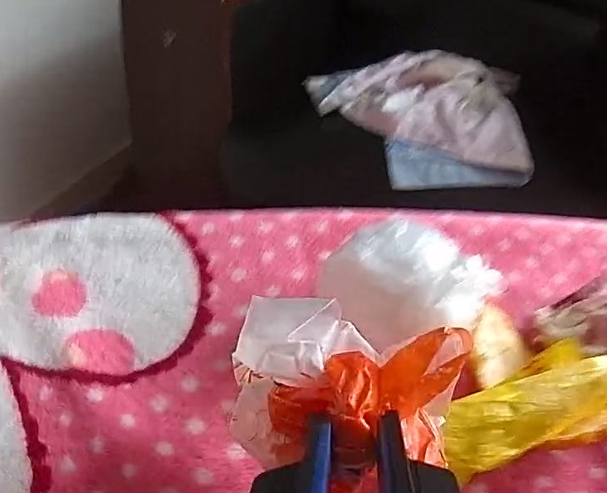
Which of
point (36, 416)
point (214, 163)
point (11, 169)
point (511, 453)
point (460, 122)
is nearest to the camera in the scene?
point (511, 453)

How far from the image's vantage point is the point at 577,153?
0.678 m

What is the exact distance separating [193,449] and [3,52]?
975 mm

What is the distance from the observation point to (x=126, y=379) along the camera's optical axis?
201 mm

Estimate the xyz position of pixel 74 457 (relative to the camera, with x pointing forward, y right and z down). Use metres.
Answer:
(0.171, -0.090, 0.078)

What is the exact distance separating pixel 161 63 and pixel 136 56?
4.5cm

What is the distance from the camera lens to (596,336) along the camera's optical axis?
193mm

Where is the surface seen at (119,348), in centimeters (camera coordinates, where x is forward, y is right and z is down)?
(21.4, -8.3, 4.3)

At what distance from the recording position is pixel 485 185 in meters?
0.609

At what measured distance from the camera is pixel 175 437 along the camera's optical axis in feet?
0.592

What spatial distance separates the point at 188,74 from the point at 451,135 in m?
0.376

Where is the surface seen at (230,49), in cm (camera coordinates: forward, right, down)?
(65.4, -10.3, -26.8)

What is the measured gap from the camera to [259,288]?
0.798 ft

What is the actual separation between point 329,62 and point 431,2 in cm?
24.4

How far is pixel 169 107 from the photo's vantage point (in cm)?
73.1

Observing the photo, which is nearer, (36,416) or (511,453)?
(511,453)

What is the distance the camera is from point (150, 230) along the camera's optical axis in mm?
265

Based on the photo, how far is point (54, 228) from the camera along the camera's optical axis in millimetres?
265

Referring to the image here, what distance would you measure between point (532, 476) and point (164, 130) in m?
0.714

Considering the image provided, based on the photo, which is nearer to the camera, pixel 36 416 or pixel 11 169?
pixel 36 416

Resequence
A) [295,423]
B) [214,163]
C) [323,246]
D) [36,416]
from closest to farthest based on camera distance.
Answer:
[295,423] → [36,416] → [323,246] → [214,163]

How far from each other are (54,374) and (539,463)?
0.677ft

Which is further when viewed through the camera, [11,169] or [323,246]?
[11,169]
